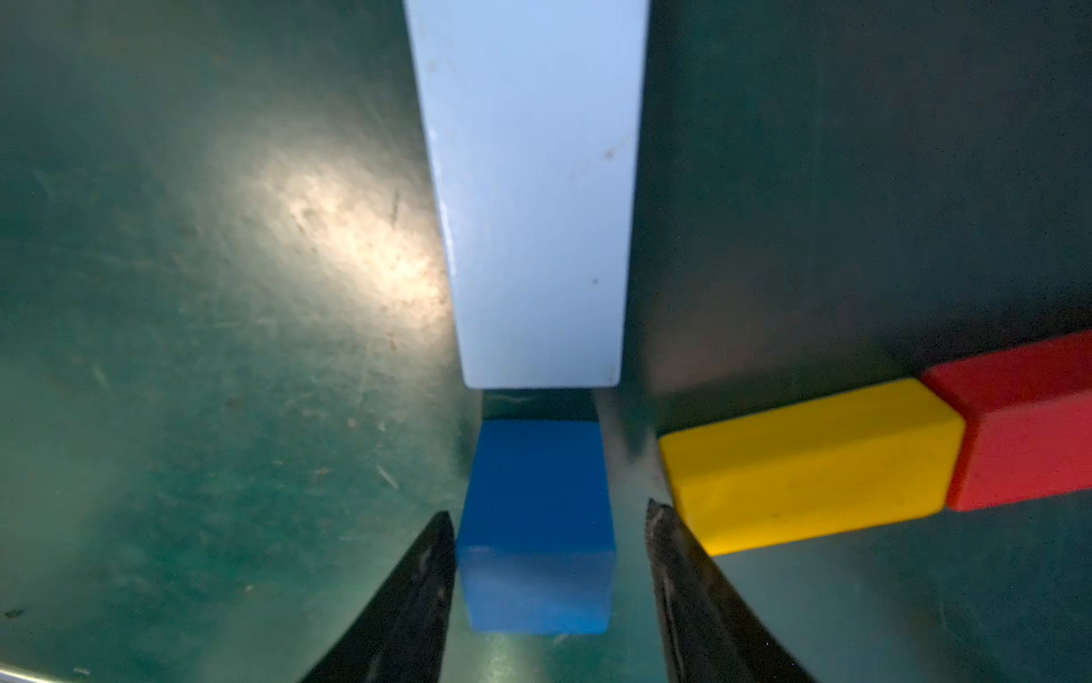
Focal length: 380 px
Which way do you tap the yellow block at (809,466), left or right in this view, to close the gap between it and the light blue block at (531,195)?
left
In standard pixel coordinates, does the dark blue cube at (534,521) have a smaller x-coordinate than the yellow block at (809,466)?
yes
